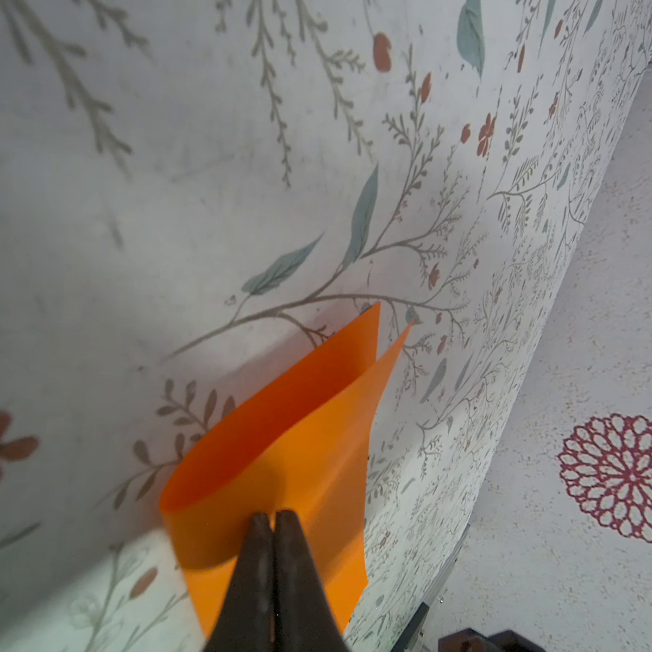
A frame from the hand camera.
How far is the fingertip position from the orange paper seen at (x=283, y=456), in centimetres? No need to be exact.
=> roughly 2 centimetres
